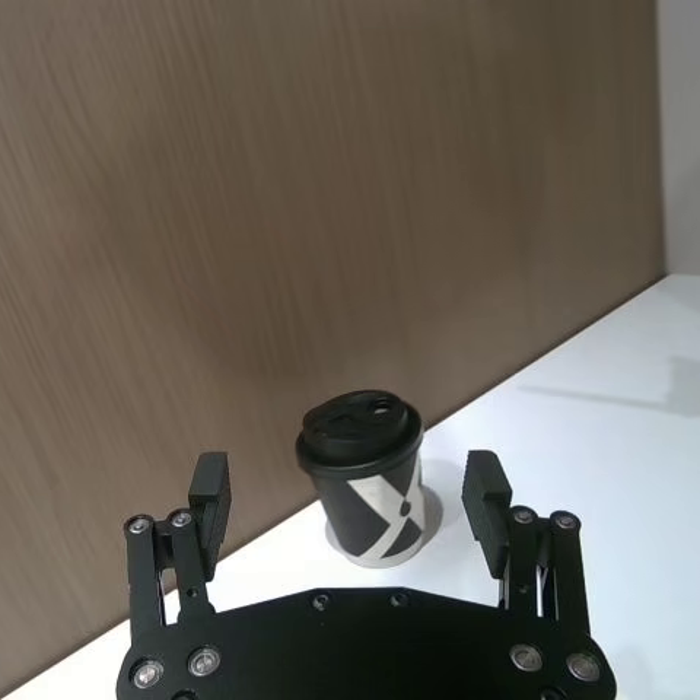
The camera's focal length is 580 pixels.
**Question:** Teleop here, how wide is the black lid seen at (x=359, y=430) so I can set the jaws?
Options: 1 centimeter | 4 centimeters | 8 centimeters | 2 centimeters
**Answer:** 8 centimeters

